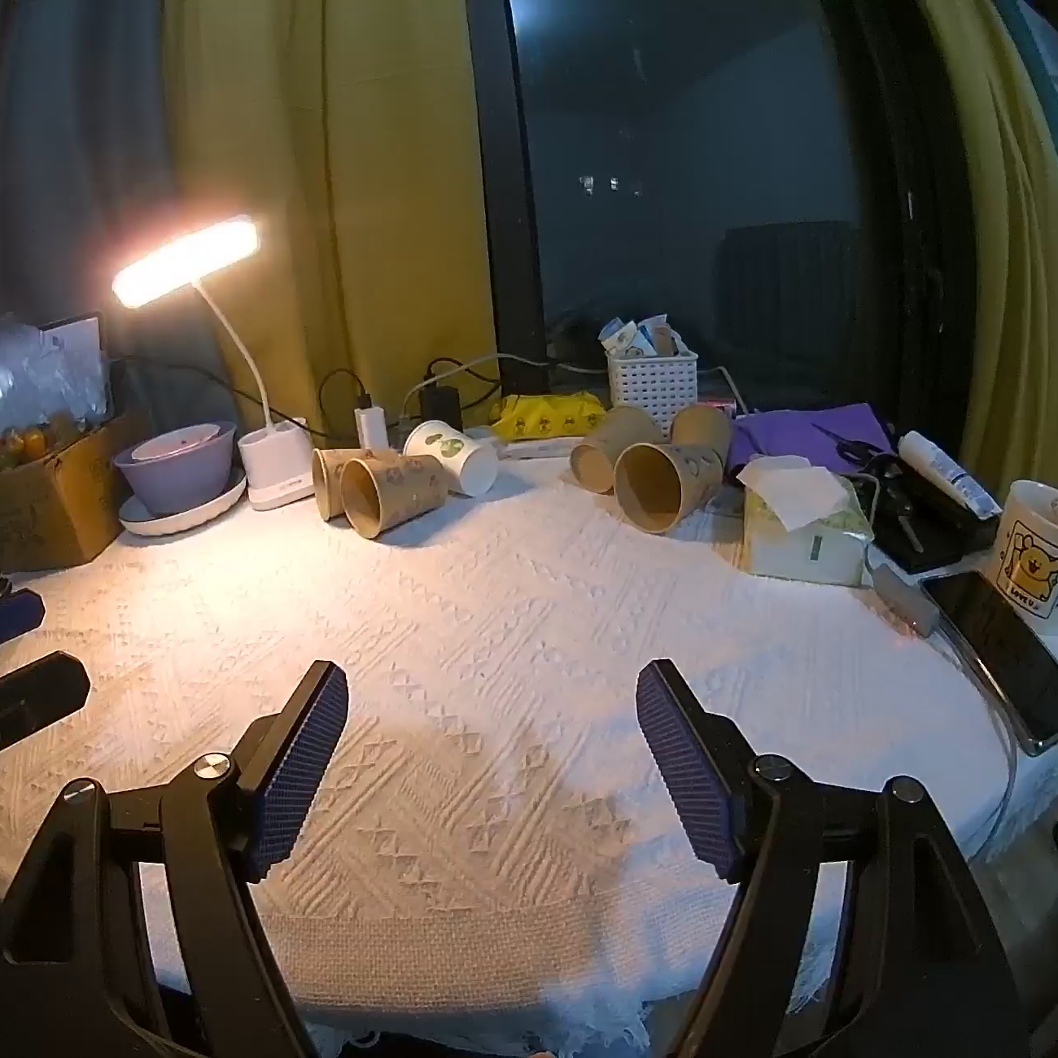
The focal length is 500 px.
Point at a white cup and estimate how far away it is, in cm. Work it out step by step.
Location: (469, 465)
Opposite edges: (408, 437), (495, 479)
Span in pixels = √((495 - 408)² + (479 - 437)²) = 97 px
Real span ≈ 10.2 cm
Distance = focal length · real span / span in pixels = 500 · 10.2 / 97 = 52.6 cm
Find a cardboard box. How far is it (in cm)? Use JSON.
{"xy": [76, 494], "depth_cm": 41.5}
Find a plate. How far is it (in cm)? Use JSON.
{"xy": [134, 516], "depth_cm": 49.5}
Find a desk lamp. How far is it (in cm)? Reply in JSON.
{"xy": [275, 453], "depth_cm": 55.7}
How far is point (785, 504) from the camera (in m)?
0.299
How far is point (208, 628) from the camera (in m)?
0.335
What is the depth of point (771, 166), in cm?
60.4
